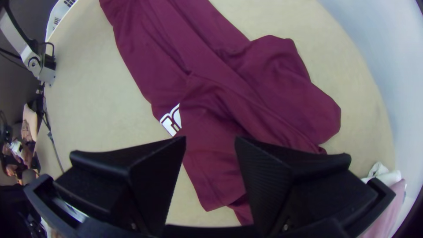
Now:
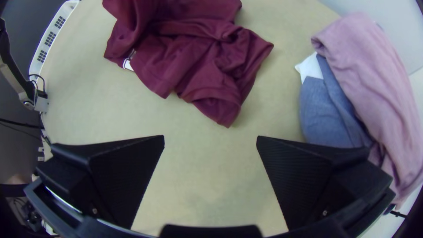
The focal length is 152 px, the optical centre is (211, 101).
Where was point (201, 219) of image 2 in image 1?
out of view
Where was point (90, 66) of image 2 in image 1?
[112, 76]
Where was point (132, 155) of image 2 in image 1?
on the gripper
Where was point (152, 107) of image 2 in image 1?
[186, 189]
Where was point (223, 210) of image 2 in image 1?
out of view
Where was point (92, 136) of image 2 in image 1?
hidden
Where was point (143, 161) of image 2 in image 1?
on the gripper
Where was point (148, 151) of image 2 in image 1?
on the gripper
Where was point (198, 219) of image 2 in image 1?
out of view
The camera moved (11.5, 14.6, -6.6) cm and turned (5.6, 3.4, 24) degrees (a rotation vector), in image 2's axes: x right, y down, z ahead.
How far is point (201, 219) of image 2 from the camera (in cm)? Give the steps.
Match in image 1: out of view, so can't triangulate
Depth ≈ 20.3 cm
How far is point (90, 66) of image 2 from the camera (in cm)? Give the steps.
Match in image 1: (112, 76)
Lens distortion: too large to triangulate
Depth ≈ 28.9 cm
